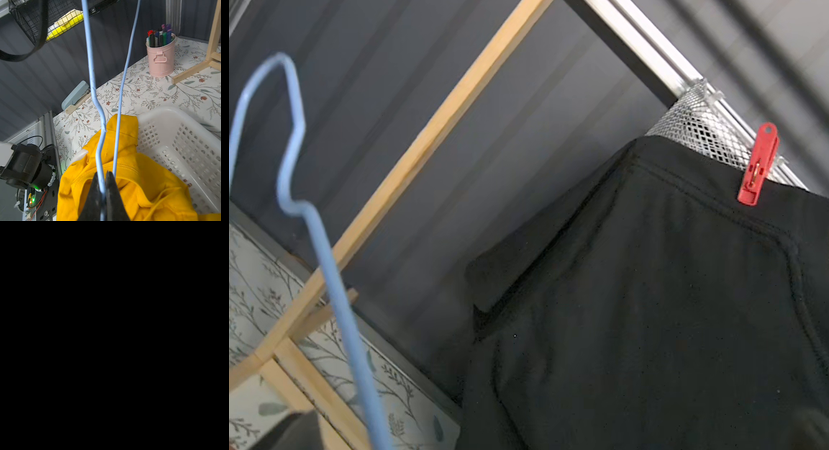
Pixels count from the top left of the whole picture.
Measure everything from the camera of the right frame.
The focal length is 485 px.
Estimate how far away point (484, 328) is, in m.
0.409
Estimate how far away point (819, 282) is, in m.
0.306
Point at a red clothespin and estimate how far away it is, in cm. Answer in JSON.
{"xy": [758, 167], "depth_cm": 33.8}
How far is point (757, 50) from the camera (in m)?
0.470
